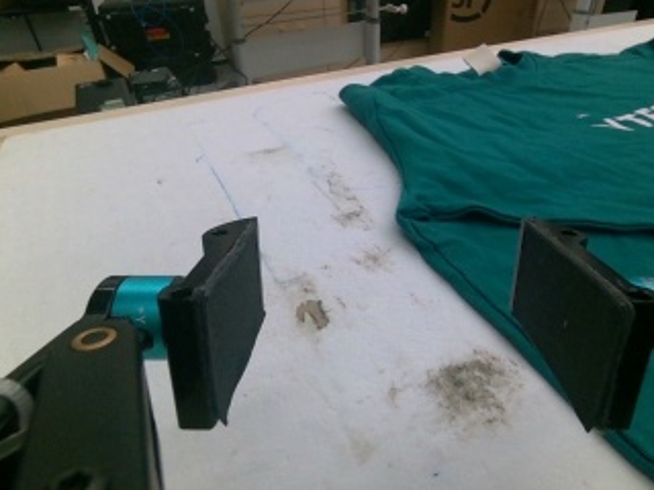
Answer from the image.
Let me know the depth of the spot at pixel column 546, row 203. Around 22.2 cm
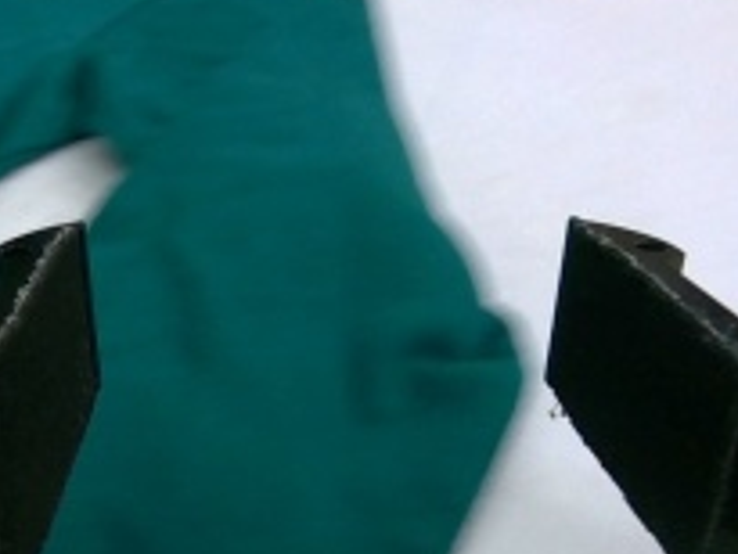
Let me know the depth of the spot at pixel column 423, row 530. Around 13.3 cm
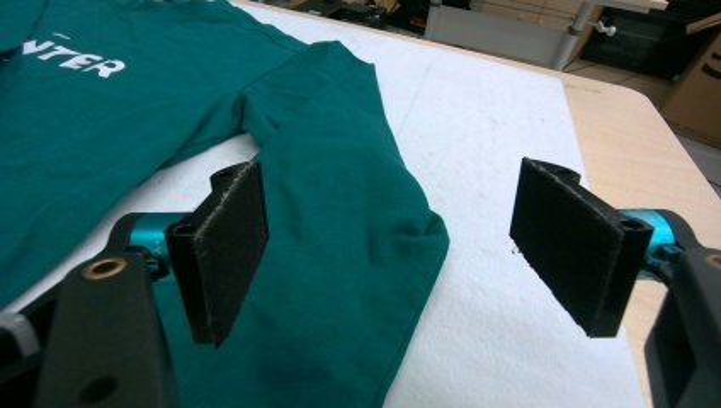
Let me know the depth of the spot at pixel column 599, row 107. Around 36.8 cm
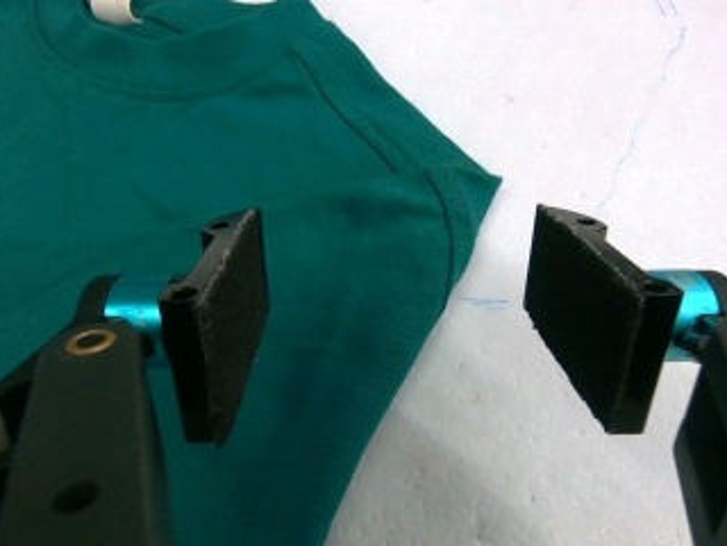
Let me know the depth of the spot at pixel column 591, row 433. Around 12.9 cm
